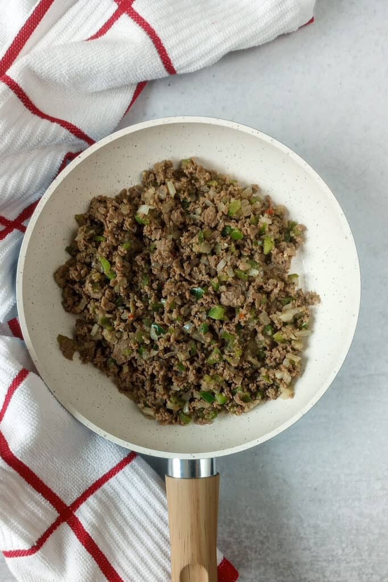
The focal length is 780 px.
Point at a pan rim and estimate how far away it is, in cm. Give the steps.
Position in the image: (210, 123)
Edge pixels: (119, 129), (268, 439)
Size in the image = √((268 − 119)² + (439 − 129)²) = 344 px
Real size ≈ 25.0 cm
Depth = focal length × real size / size in the image = 780 × 25.0 / 344 = 56.7 cm
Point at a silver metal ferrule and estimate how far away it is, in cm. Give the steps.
Position in the image: (191, 468)
Edge pixels: (167, 468), (215, 467)
Size in the image = √((215 − 167)² + (468 − 467)²) = 48 px
Real size ≈ 3.5 cm
Depth = focal length × real size / size in the image = 780 × 3.5 / 48 = 56.9 cm
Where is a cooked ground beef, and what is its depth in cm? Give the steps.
Position in the image: (188, 294)
Edge pixels: (122, 191), (258, 403)
Size in the image = √((258 − 122)² + (403 − 191)²) = 252 px
Real size ≈ 19.0 cm
Depth = focal length × real size / size in the image = 780 × 19.0 / 252 = 58.8 cm
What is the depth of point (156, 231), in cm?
58.9
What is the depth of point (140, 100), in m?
0.632
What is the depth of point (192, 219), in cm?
59.8
